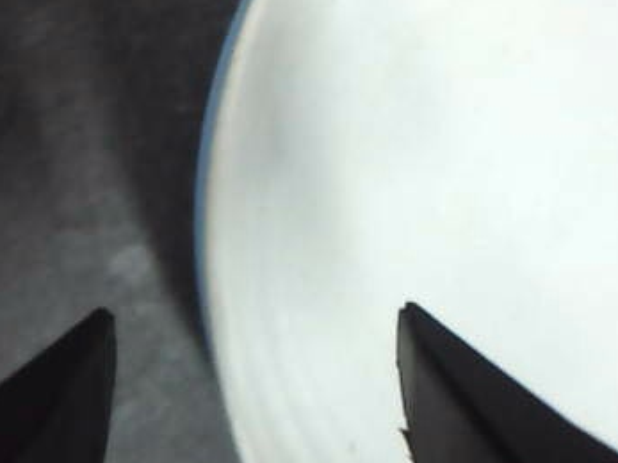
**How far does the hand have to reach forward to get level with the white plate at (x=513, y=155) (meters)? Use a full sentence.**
For the fingertips to be even with the white plate at (x=513, y=155), the arm must advance 0.077 meters.

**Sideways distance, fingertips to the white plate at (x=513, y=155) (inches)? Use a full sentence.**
I need to move sideways to line up with the white plate at (x=513, y=155), and the move is 2.4 inches to the right.

